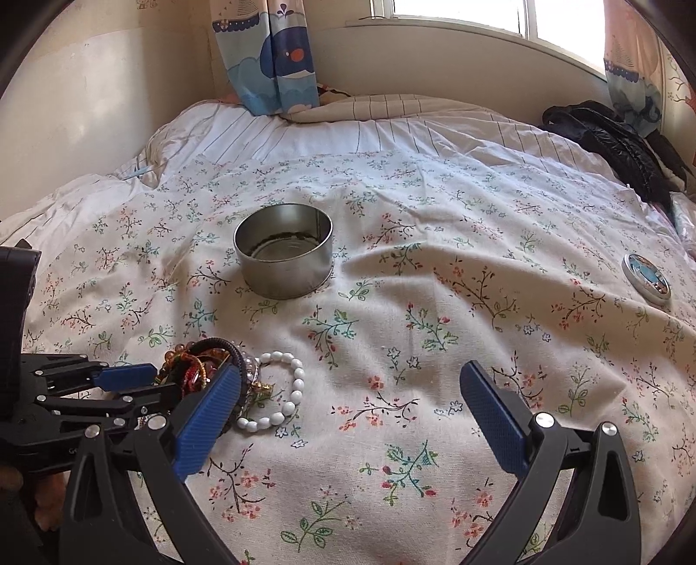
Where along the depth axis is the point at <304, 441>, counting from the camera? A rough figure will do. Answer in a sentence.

Measured from the camera, the point at <304, 441> is 143 millimetres away.

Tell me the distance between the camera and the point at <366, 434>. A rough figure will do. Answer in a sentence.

The point at <366, 434> appears at a camera distance of 142 millimetres.

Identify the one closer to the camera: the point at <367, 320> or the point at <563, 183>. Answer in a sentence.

Of the two, the point at <367, 320> and the point at <563, 183>, the one nearest the camera is the point at <367, 320>.

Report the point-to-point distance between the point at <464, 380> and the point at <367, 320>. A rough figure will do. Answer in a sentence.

The point at <367, 320> lies at a distance from the point at <464, 380> of about 122 millimetres.

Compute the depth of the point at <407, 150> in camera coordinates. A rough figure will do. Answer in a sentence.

The distance from the camera to the point at <407, 150> is 551 millimetres.

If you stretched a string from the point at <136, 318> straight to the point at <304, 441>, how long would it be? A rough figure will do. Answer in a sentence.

A straight line from the point at <136, 318> to the point at <304, 441> would be 227 millimetres long.

